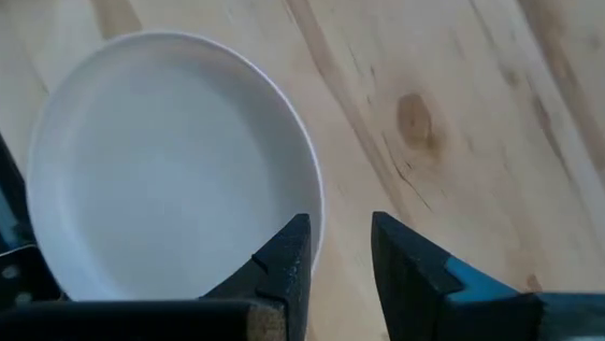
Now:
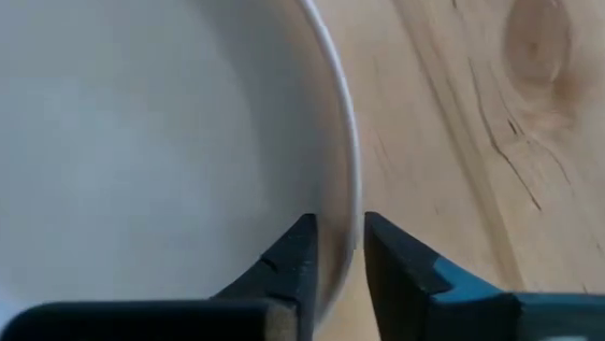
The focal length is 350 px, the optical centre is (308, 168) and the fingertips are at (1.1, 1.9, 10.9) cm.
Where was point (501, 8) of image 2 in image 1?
[393, 103]
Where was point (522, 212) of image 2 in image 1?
[421, 211]
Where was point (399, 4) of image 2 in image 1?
[341, 103]
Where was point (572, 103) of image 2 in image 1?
[437, 151]
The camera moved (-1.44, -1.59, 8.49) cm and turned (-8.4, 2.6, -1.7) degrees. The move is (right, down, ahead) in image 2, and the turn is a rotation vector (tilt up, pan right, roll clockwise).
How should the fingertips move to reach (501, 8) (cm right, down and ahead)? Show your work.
In image 1: (393, 103)
Lens distortion: small
Corrected for the turn = (393, 103) rotated by (8.4, -2.6, 1.7) degrees = (382, 51)
Shift in x = 382 − 501 = -119 px
Pixels from centre = 382 − 308 = 74 px
Depth = (focal length × move right − pixels from centre × move ahead) ÷ shift = (350 × (-1.44) − 74 × 8.49) ÷ (-119) = (-504 − 628.26) ÷ (-119) = -1132.26 ÷ (-119) = 9.5 cm
Right of the camera = (x − centre x) × depth ÷ focal length = (501 − 308) × 9.5 ÷ 350 = 5.2 cm
Down from the camera = (y − centre y) × depth ÷ focal length = (8 − 168) × 9.5 ÷ 350 = -4.3 cm
Offset = (right, down, depth) − fingertips = (5.2, -4.3, 9.5) − (1.1, 1.9, 10.9) = (4.1, -6.2, -1.4) cm
Would the fingertips close on that exact spot? no
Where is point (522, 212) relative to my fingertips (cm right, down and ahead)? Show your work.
In image 1: (421, 211)
Lens distortion: small
Corrected for the turn = (421, 211) rotated by (8.4, -2.6, 1.7) degrees = (402, 162)
Shift in x = 402 − 522 = -120 px
Pixels from centre = 402 − 308 = 94 px
Depth = (focal length × move right − pixels from centre × move ahead) ÷ shift = (350 × (-1.44) − 94 × 8.49) ÷ (-120) = (-504 − 798.06) ÷ (-120) = -1302.06 ÷ (-120) = 10.9 cm
Right of the camera = (x − centre x) × depth ÷ focal length = (522 − 308) × 10.9 ÷ 350 = 6.7 cm
Down from the camera = (y − centre y) × depth ÷ focal length = (212 − 168) × 10.9 ÷ 350 = 1.4 cm
Offset = (right, down, depth) − fingertips = (6.7, 1.4, 10.9) − (1.1, 1.9, 10.9) = (5.6, -0.5, 0.0) cm
Would the fingertips close on that exact spot? no
